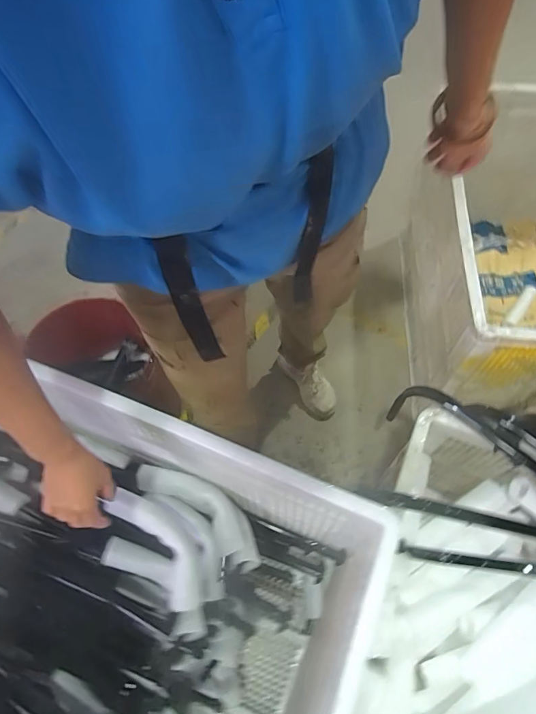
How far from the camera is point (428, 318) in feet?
4.070

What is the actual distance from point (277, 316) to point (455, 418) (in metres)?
0.823

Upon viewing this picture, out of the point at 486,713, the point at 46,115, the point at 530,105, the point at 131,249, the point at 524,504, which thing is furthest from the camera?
the point at 530,105

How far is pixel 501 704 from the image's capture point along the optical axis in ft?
1.964

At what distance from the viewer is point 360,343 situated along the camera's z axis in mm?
1449

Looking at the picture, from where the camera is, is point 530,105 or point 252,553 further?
point 530,105

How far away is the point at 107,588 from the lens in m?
0.886

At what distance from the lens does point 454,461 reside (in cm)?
87.8

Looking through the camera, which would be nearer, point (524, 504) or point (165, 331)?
point (165, 331)

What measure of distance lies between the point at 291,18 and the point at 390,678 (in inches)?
35.50

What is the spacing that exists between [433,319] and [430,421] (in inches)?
20.64

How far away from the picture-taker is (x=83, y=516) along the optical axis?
1.862ft

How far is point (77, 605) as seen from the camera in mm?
951

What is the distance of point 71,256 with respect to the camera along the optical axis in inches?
19.61

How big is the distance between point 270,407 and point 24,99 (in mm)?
1211

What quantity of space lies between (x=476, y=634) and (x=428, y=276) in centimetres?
95.3

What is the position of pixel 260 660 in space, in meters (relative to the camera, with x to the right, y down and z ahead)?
(-0.017, 0.750, 0.927)

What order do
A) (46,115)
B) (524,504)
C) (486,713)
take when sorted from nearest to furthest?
(46,115)
(486,713)
(524,504)

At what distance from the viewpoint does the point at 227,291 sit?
65.7 cm

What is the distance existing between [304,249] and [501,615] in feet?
2.448

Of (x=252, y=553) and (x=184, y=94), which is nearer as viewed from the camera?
(x=184, y=94)

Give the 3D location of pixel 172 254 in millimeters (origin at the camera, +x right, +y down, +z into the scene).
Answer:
(-92, -93, 449)

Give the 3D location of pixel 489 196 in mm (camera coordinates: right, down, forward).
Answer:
(840, -576, 1653)
